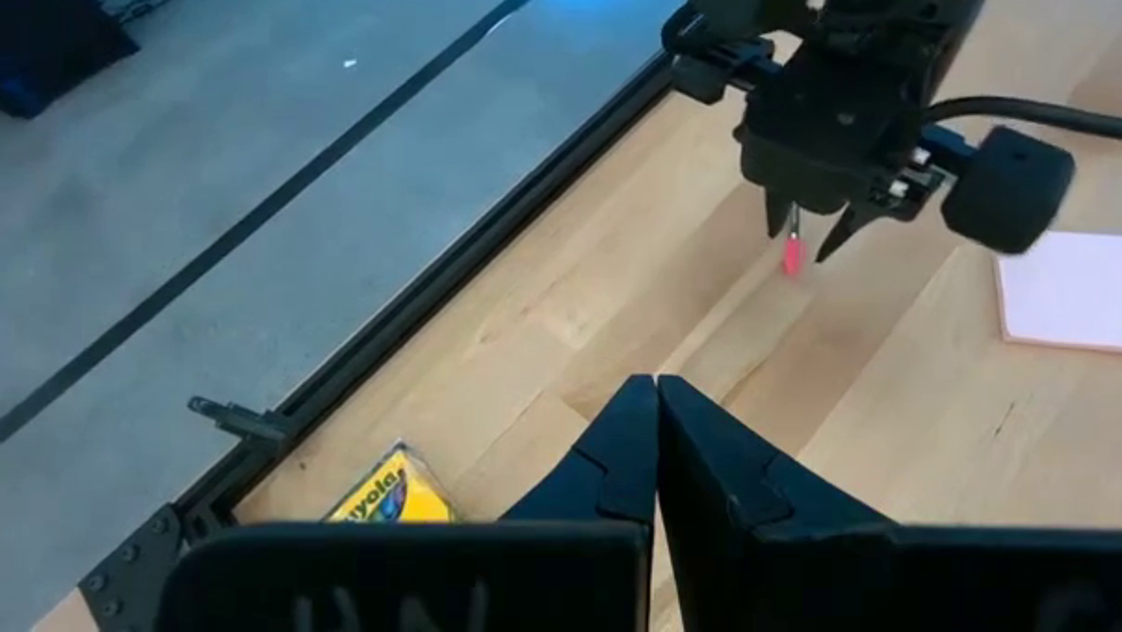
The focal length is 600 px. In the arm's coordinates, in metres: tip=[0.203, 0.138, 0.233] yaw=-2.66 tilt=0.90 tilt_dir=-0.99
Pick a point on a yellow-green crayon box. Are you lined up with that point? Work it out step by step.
Yellow-green crayon box: pixel (398, 495)
Spot straight below the gripper: (677, 578)
Gap right in the picture ≈ -0.150 m
Gap up in the picture ≈ 0.041 m
Picture right, in the arm's axes = (cos(yaw), sin(yaw)) = (cos(-2.66), sin(-2.66)) = (-0.886, -0.463)
Picture up, in the arm's axes = (-sin(yaw), cos(yaw)) = (0.463, -0.886)
Move = gap right × picture right + gap up × picture up = -0.150 × (-0.886, -0.463) + 0.041 × (0.463, -0.886) = (0.152, 0.033) m
New position = tip + move = (0.203, 0.138) + (0.152, 0.033) = (0.355, 0.171) m
Length of the move = √(0.152² + 0.033²) = 0.156 m
Lined up (within 0.02 m)? 0.156 ≥ 0.02, so no
